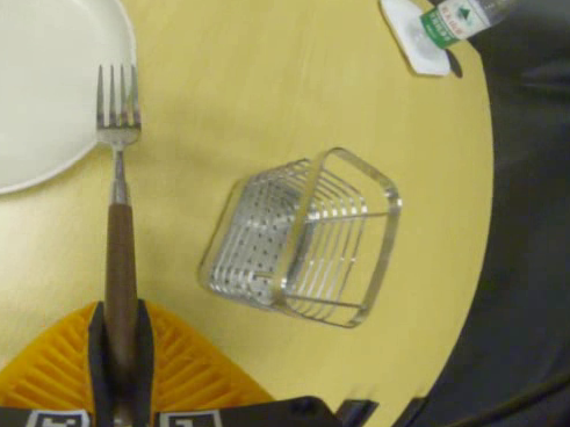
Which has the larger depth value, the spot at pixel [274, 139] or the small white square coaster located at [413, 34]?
The small white square coaster located at [413, 34].

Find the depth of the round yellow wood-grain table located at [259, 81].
314 mm.

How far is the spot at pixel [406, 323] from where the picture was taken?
416 mm.

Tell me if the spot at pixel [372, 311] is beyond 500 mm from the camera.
Nope.

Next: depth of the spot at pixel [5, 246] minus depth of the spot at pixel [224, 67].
-108 mm.

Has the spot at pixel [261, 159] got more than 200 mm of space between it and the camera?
Yep.

